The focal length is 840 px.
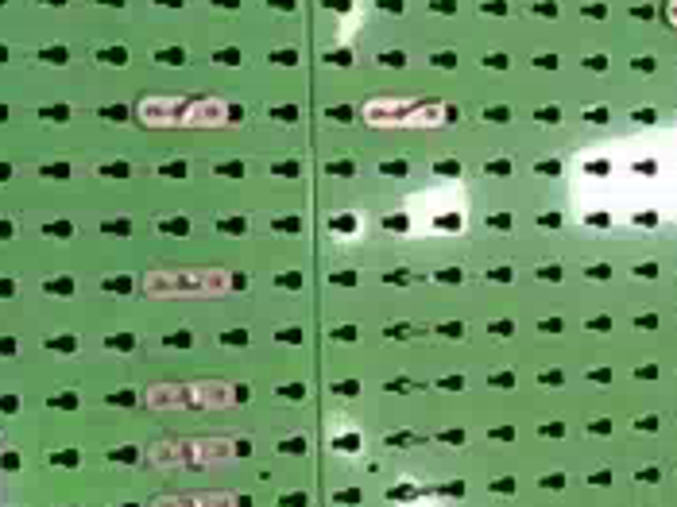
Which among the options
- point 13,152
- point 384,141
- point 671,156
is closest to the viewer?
point 13,152

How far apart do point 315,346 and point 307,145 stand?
0.18 m

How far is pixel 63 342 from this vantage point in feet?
2.39

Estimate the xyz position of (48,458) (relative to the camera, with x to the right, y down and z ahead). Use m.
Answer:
(-0.250, 0.177, 0.706)

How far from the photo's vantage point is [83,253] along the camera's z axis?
713mm

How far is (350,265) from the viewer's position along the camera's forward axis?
757 millimetres

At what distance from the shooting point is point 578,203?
0.80m

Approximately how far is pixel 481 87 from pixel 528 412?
0.31 metres

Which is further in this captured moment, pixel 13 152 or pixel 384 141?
pixel 384 141

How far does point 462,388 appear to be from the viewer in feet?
2.54

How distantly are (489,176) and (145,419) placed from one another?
38.2 cm

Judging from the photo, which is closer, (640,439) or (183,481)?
(183,481)

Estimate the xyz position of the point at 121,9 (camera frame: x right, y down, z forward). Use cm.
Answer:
(-18.8, -21.0, 72.0)

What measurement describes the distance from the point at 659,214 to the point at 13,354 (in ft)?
2.00

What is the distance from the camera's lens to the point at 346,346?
755 mm

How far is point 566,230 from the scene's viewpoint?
31.30 inches

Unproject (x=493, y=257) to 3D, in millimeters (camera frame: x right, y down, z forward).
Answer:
(143, 4, 781)

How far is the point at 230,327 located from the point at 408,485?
8.85 inches

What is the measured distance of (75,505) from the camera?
70.9cm

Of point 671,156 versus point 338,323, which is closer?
point 338,323

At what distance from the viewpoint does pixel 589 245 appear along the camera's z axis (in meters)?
0.80

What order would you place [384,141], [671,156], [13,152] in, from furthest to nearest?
[671,156], [384,141], [13,152]

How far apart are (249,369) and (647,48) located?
1.594 ft
